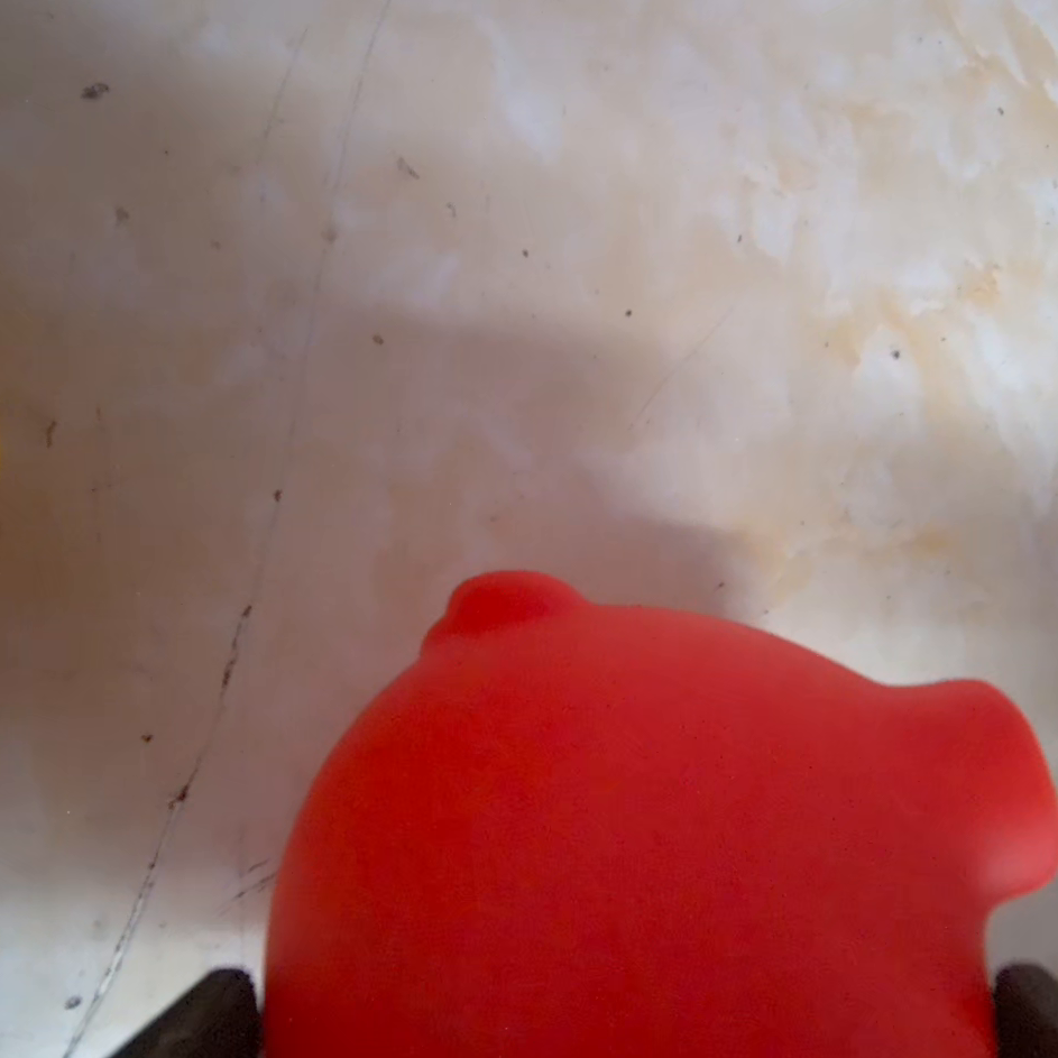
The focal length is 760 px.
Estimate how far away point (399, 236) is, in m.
0.15
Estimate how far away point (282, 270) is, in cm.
14.4
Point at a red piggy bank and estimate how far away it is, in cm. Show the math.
Location: (655, 856)
Opposite edges: (272, 912), (982, 941)
Size in pixels = sqrt((982 - 272)**2 + (941 - 912)**2) = 711 px
Physical size ~ 7.7 cm
Depth = focal length * physical size / size in pixels = 760 * 7.7 / 711 = 8.2 cm
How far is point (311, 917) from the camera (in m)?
0.08
